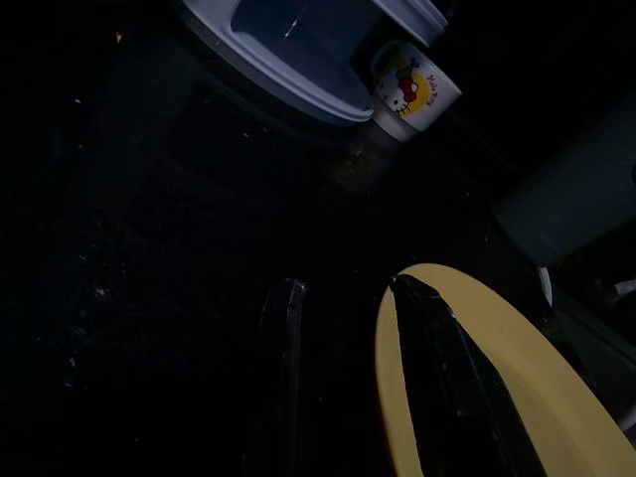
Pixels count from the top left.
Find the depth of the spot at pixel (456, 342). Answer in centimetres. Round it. 8 cm.
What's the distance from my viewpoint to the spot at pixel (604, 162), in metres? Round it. 0.44 m, roughly.
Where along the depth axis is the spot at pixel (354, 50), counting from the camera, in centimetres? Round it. It's 45 cm away.
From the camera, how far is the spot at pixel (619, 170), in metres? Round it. 0.43 m.
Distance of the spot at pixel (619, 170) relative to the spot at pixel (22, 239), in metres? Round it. roughly 0.52 m
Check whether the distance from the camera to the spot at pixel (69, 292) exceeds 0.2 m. No
